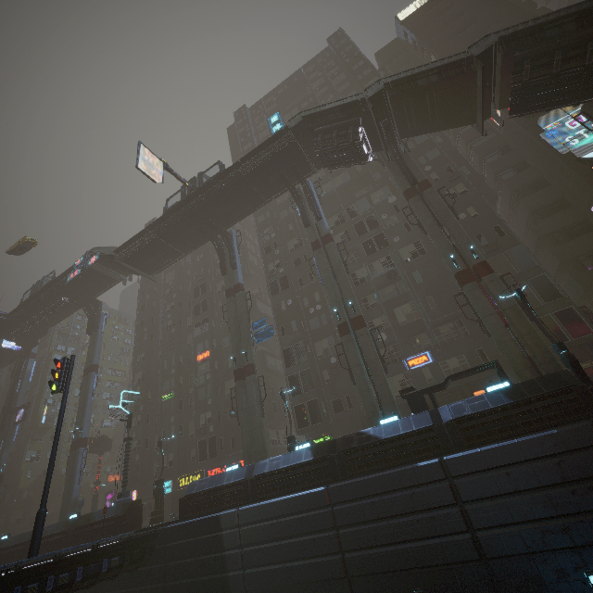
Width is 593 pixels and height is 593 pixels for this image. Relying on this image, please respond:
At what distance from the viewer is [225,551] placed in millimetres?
17031

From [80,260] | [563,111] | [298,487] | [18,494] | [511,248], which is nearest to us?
[298,487]

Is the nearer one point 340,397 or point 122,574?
point 122,574

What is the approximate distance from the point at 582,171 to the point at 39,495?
293 feet

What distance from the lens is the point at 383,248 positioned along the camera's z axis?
105ft

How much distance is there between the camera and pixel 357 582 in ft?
44.6

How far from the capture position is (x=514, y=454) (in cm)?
1248

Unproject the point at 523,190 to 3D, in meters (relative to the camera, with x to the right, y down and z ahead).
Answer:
(22.86, -10.66, 29.80)

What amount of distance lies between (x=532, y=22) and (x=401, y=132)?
943 cm

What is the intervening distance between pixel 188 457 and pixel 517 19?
207 ft

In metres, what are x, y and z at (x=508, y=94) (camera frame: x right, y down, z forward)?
(15.16, -14.50, 21.23)

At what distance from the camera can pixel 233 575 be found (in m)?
16.1

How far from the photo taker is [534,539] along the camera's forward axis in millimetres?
11297

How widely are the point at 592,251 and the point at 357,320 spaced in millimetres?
21242

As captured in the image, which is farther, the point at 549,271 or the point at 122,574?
the point at 549,271

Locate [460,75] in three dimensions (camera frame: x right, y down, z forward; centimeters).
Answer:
(1104, -1492, 2002)

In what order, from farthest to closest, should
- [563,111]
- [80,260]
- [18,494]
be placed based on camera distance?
1. [18,494]
2. [80,260]
3. [563,111]

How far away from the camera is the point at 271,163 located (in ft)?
93.1

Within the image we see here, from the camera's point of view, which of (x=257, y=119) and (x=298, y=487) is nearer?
(x=298, y=487)

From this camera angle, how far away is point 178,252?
35.3 m

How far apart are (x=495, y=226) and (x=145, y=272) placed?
38.1 metres

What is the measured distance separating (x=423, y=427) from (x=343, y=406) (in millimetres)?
13693

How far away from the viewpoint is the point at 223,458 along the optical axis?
31.4 m
